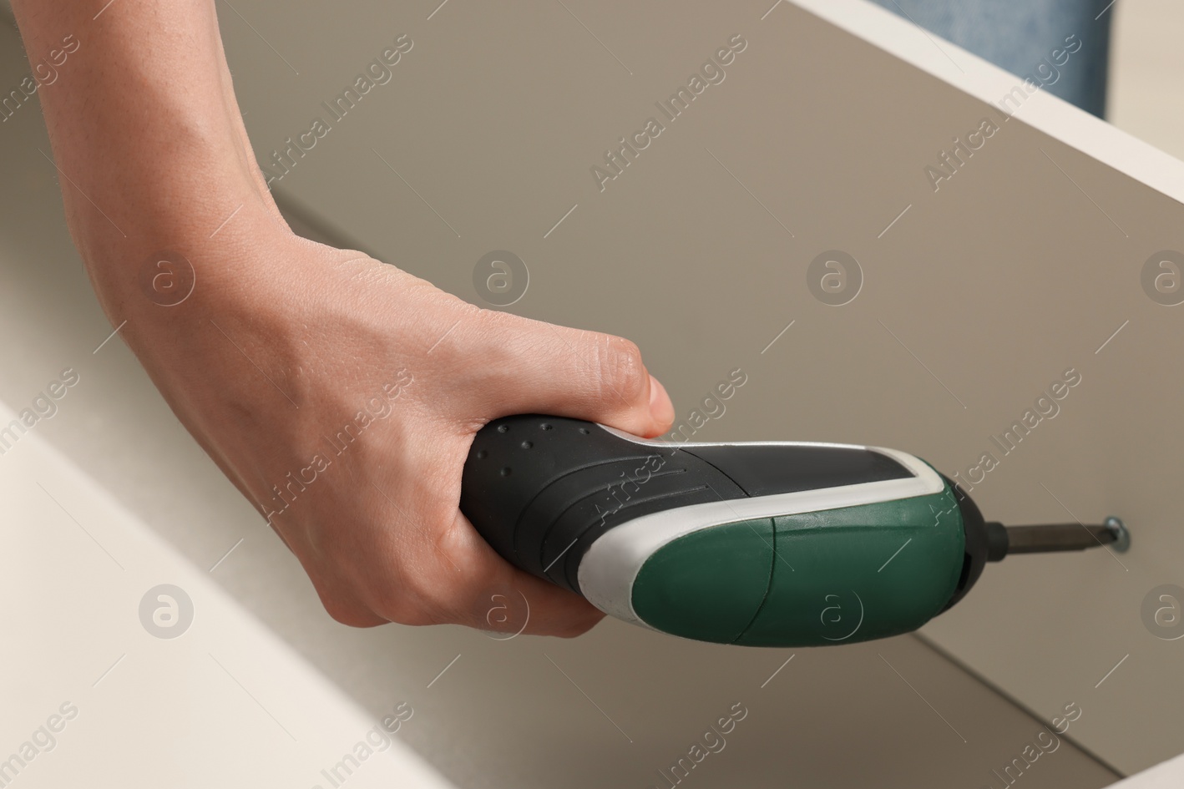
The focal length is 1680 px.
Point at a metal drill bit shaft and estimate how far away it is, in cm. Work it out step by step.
Position in the image: (1055, 537)
Endpoints: (989, 541), (1126, 533)
Size in the image = sqrt((1126 - 989)^2 + (541 - 533)^2) = 137 px
Physical size ≈ 4.1 cm
Depth = focal length * physical size / size in the image = 1680 * 4.1 / 137 = 50.3 cm
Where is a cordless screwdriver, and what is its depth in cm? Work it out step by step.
Position in the image: (738, 532)
Endpoints: (460, 500), (1122, 548)
Size in the image = sqrt((1122 - 460)^2 + (548 - 500)^2) = 664 px
Physical size ≈ 15.9 cm
Depth = focal length * physical size / size in the image = 1680 * 15.9 / 664 = 40.2 cm
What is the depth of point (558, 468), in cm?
39.8
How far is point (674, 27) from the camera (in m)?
0.565
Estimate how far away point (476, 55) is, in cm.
63.6
